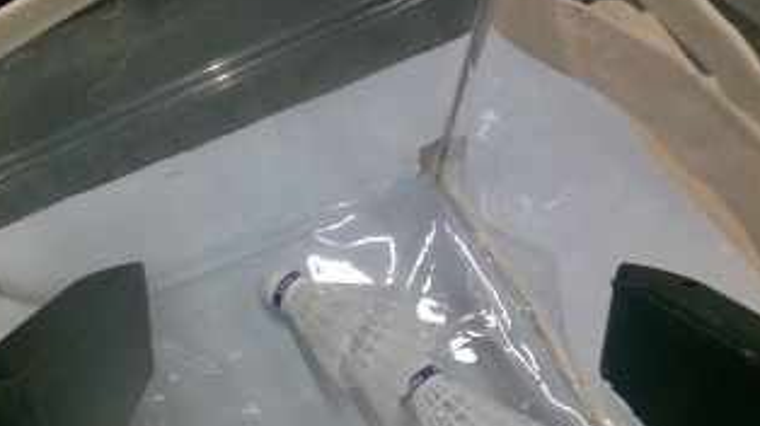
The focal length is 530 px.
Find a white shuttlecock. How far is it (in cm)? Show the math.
Position in the image: (344, 315)
Edge pixels: (295, 326), (444, 347)
Apparent size = √((444 − 295)² + (347 − 326)²) = 150 px
Actual size ≈ 8.8 cm
Depth = focal length × actual size / apparent size = 530 × 8.8 / 150 = 31.1 cm
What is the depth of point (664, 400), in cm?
8.1
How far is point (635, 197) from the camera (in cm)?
33.8
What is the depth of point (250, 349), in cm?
31.1
